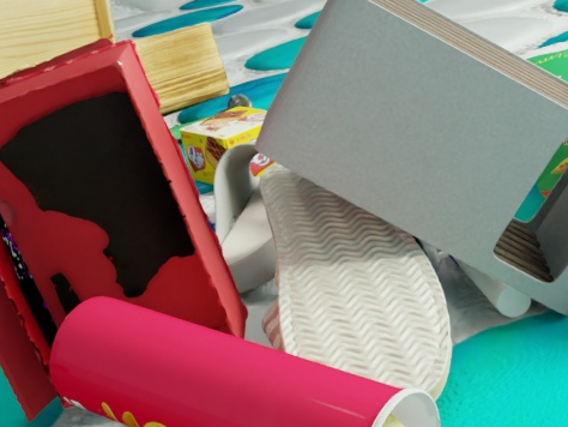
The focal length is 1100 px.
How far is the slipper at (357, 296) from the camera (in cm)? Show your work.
Edges: (271, 168), (438, 396)
Physical size parallel to the image plane ≈ 18.6 cm
Size in pixels = sqrt((438 - 271)^2 + (396 - 168)^2) = 283 px
Distance from the camera = focal length * physical size / size in pixels = 1100 * 18.6 / 283 = 72.3 cm
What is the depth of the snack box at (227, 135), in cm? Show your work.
Edges: (180, 144), (266, 111)
Physical size parallel to the image plane ≈ 9.9 cm
Size in pixels = sqrt((266 - 180)^2 + (144 - 111)^2) = 92 px
Distance from the camera = focal length * physical size / size in pixels = 1100 * 9.9 / 92 = 118.4 cm
